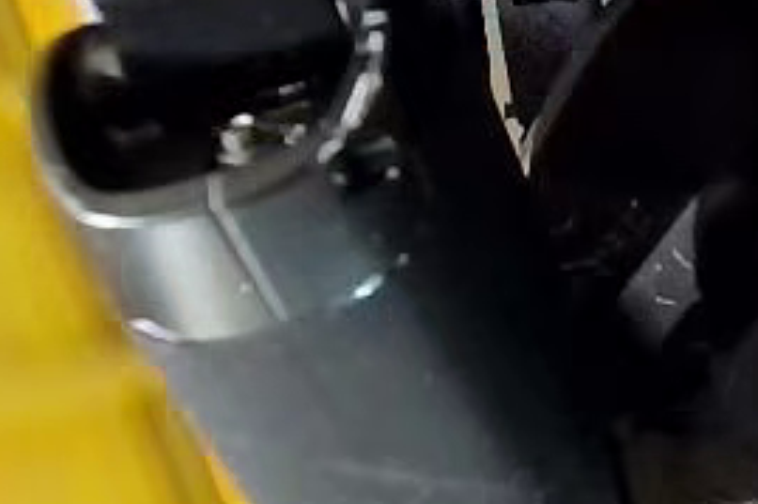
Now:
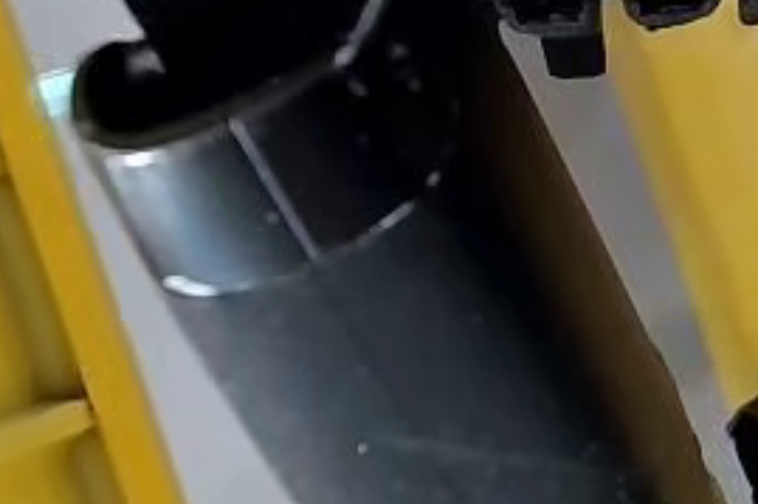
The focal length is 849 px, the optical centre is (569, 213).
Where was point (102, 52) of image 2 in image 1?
on the gripper
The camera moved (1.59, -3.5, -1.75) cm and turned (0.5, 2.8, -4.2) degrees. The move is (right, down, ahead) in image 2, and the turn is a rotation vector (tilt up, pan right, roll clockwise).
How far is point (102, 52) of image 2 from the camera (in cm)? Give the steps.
In image 1: it moves with the camera, so can't triangulate
Depth by eye ~ 6.5 cm
